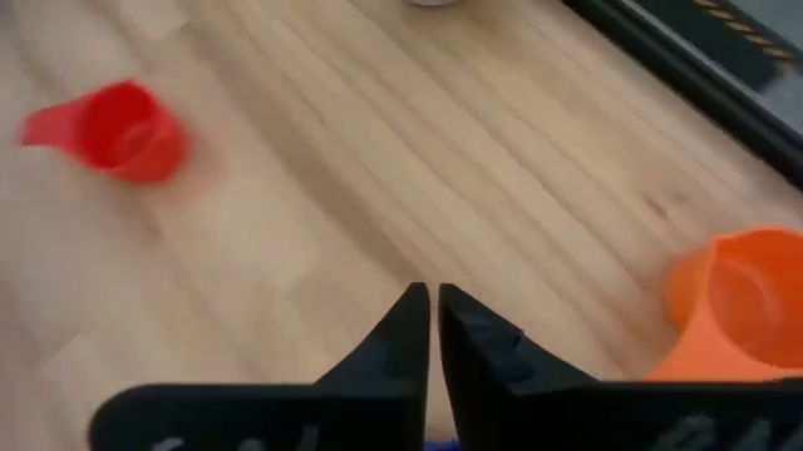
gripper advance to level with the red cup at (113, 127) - 24.8 centimeters
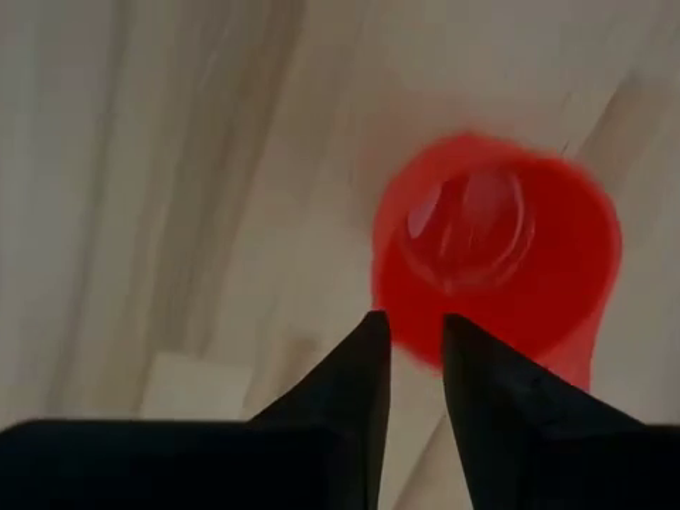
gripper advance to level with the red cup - 7.0 centimeters
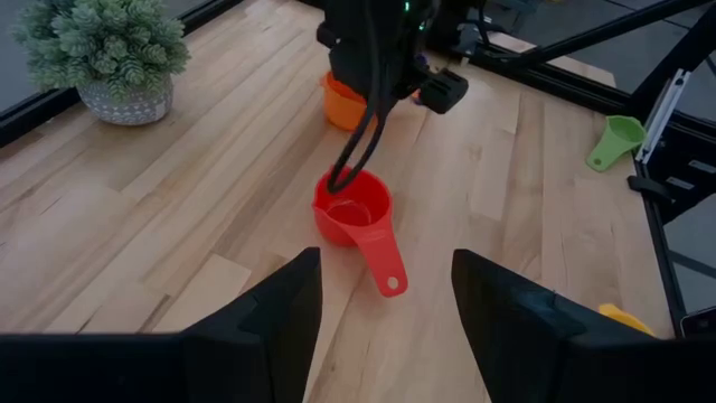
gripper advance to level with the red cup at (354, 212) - 27.8 centimeters
